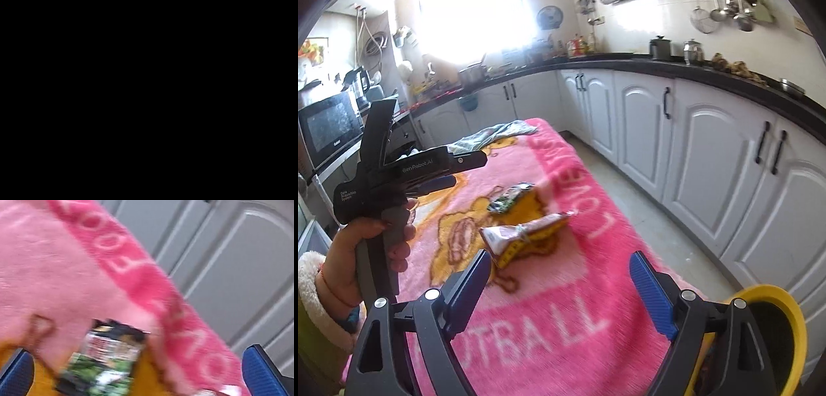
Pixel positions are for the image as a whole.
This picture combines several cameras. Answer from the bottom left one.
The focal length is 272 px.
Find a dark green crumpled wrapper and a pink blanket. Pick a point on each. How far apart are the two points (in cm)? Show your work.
Dark green crumpled wrapper: at (102, 372), depth ~ 19.3 cm
Pink blanket: at (29, 264), depth ~ 26.0 cm
Offset across the image ~ 11.8 cm
Depth offset = 26.0 - 19.3 = 6.7 cm
Total distance = sqrt(offset across the image**2 + depth offset**2) = sqrt(11.8**2 + 6.7**2) = 13.6 cm
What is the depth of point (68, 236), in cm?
31.6
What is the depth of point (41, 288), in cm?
24.5
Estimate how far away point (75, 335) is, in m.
0.225
